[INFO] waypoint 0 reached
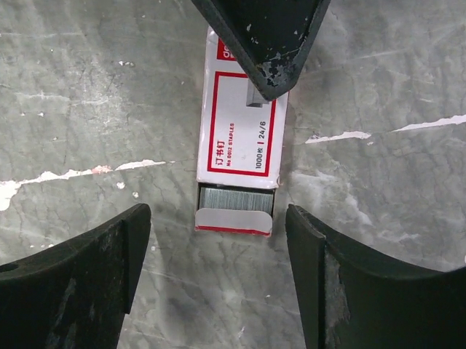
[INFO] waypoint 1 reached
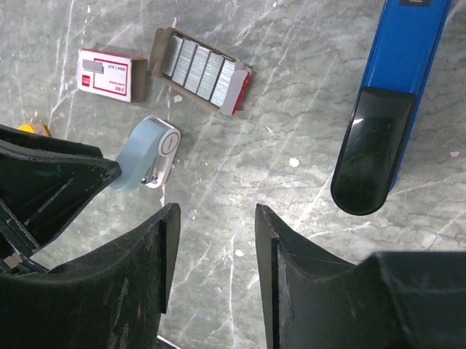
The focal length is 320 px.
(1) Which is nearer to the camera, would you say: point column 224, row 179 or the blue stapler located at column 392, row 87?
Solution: blue stapler located at column 392, row 87
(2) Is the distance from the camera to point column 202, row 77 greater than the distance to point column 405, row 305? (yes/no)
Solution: Yes
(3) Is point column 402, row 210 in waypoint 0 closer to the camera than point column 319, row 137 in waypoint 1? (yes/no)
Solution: Yes
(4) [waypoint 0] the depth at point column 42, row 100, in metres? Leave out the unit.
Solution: 0.153
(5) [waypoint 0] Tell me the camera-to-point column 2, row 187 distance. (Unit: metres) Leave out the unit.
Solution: 0.159
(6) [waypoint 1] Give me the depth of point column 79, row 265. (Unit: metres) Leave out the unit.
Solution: 0.078
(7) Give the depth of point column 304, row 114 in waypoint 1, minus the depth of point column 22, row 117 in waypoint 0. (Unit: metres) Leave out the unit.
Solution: 0.069
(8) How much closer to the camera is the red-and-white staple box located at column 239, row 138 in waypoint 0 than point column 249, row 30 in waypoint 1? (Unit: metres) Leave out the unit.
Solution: 0.088
